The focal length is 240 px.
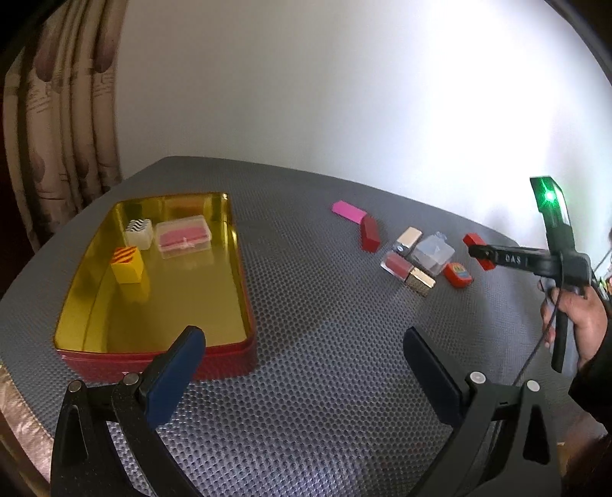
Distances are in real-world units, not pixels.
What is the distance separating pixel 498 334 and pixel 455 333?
0.114 m

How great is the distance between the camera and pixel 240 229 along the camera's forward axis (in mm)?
352

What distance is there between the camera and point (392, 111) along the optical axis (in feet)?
1.541

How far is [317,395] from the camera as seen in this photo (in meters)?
0.185

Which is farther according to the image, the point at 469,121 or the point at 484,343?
the point at 469,121

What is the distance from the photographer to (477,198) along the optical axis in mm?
566

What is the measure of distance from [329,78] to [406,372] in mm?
597

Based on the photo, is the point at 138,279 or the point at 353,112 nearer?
the point at 138,279

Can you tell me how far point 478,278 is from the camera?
37.6cm

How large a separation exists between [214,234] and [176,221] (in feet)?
0.191

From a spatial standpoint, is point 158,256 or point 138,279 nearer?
point 138,279

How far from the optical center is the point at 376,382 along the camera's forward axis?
0.202 m

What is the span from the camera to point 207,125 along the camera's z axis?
0.529 meters

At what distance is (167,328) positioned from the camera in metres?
0.195

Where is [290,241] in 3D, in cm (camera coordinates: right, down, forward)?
(-2.2, -2.7, 35.1)

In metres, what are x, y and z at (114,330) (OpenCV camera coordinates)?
(-0.193, 0.073, 0.172)

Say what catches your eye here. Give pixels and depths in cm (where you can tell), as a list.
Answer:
- dark red bar [369, 234]: 36.5 cm
- worktop [325, 324]: 24.8 cm
- orange tape measure [457, 273]: 33.6 cm
- pink block [349, 210]: 43.9 cm
- tin [241, 291]
- pink-and-gold lipstick case [407, 269]: 31.9 cm

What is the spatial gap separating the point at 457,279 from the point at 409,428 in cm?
25.9
